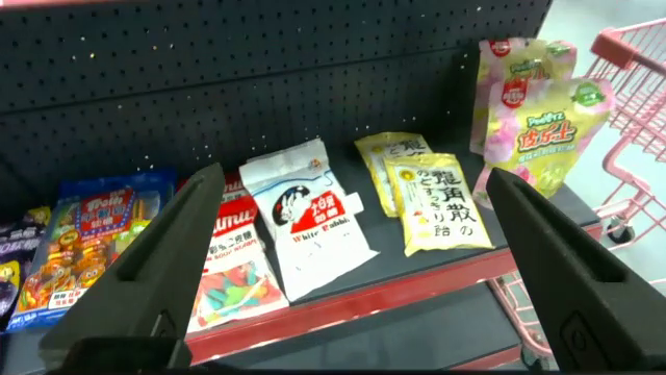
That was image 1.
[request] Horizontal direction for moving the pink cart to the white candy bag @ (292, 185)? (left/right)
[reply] Left.
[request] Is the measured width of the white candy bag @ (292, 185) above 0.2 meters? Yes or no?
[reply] No.
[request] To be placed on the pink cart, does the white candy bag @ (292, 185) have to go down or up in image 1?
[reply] Up.
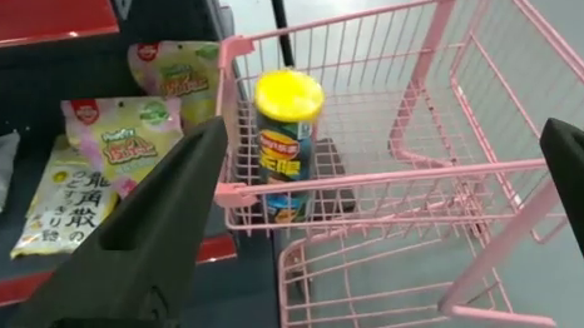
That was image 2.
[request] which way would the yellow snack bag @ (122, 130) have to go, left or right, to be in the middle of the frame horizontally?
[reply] Right.
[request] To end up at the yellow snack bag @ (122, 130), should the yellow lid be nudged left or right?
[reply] Left.
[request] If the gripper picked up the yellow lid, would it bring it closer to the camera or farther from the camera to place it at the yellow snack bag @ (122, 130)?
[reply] Farther.
